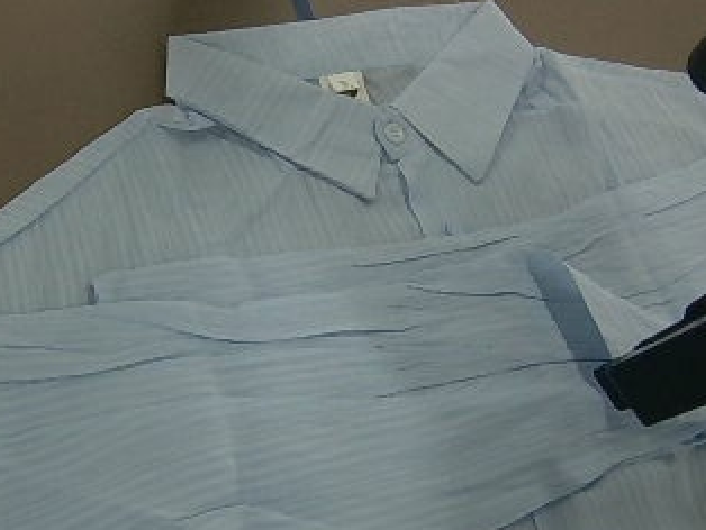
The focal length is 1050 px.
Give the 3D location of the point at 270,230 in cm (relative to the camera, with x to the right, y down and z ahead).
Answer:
(-4.1, -1.7, 52.3)

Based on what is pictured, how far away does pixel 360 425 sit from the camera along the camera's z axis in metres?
0.481

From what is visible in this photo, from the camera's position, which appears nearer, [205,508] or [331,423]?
[205,508]

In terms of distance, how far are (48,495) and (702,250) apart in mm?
377

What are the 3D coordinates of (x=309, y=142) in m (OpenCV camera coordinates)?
(-0.023, -0.064, 0.554)

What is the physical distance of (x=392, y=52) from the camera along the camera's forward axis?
60.4cm

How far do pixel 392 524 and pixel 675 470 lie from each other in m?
0.150

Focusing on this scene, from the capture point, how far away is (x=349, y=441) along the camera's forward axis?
47.5 centimetres

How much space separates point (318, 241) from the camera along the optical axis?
52.8cm

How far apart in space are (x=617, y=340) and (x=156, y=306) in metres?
0.231

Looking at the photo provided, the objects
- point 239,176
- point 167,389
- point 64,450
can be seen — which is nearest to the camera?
point 64,450

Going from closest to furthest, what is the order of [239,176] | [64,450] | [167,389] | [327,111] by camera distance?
[64,450]
[167,389]
[239,176]
[327,111]

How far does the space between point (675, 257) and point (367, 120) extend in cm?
18.2

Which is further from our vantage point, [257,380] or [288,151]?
[288,151]

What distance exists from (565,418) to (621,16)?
287 millimetres

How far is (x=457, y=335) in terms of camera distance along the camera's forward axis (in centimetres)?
52.2

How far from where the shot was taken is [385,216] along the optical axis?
0.548 m

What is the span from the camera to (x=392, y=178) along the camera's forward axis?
1.843 ft

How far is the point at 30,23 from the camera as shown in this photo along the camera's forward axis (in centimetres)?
54.2

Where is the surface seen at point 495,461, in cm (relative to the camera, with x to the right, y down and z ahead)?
(6.6, 9.2, 49.3)

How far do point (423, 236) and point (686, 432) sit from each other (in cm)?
16.0

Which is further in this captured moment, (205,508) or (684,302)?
(684,302)

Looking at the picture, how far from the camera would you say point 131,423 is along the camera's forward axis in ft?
1.466
